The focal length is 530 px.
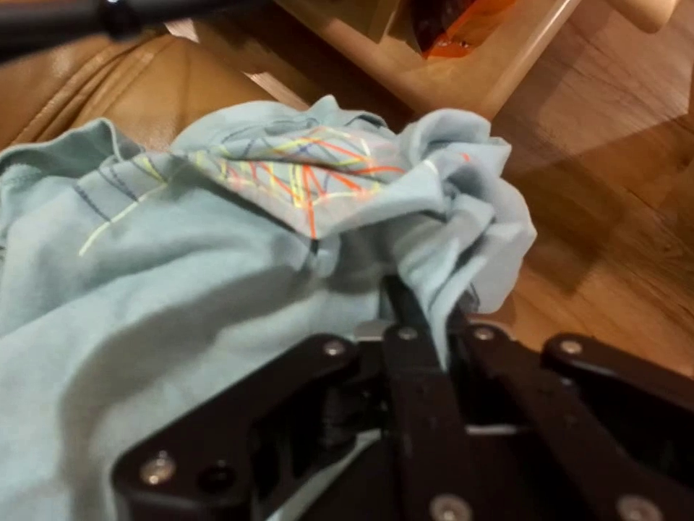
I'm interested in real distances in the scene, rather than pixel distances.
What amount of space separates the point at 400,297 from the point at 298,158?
0.06 m

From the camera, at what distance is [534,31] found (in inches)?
25.03

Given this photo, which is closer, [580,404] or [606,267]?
[580,404]

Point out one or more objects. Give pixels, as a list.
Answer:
- limp pale blue-green garment [160, 290]

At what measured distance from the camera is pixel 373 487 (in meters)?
0.08

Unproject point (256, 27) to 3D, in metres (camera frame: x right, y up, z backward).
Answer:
(-0.124, 0.318, -0.720)

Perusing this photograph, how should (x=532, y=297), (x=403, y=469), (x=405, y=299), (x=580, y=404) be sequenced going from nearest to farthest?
(x=403, y=469), (x=580, y=404), (x=405, y=299), (x=532, y=297)

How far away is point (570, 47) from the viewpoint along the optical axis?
2.641 ft

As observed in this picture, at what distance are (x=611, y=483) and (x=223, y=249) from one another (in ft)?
0.41

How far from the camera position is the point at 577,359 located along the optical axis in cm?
11.8

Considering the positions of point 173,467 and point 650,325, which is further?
point 650,325

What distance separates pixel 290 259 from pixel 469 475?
10.1 cm

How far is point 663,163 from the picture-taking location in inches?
32.05

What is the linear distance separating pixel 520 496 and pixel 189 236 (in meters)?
0.12

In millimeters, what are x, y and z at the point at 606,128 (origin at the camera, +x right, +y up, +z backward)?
(385, 196, -808)

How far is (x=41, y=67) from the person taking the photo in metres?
0.26

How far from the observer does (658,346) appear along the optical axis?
2.621ft

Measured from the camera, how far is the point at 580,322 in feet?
2.59
